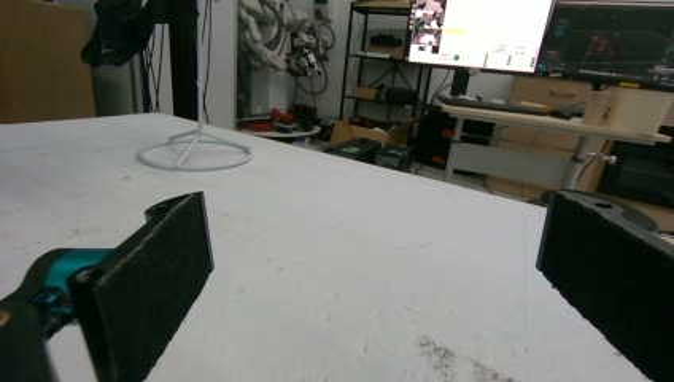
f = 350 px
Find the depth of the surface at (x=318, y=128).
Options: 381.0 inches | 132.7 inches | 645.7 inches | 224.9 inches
132.7 inches
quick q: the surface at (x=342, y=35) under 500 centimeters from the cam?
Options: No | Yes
Yes
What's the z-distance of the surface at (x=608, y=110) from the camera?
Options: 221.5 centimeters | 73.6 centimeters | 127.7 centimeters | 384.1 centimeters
127.7 centimeters
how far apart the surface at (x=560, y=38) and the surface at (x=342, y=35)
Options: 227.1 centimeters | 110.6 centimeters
227.1 centimeters
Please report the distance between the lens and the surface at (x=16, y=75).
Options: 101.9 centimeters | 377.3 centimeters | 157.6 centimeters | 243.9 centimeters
157.6 centimeters
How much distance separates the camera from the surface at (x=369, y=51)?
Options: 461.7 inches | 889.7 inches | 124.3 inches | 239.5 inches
124.3 inches
